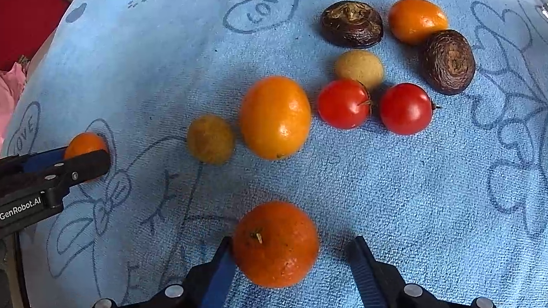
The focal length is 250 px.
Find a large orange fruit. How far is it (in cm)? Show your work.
Location: (274, 240)
Endpoints: (245, 214), (306, 275)
Size in the image = √((306 - 245)² + (275 - 214)²) = 86 px
Physical size ≈ 3.7 cm
Depth = focal length × physical size / size in the image = 250 × 3.7 / 86 = 10.8 cm
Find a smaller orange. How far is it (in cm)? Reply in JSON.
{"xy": [414, 19], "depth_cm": 11.9}
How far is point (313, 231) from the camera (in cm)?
10.7
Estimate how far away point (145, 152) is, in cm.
15.3
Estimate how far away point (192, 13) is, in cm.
18.1
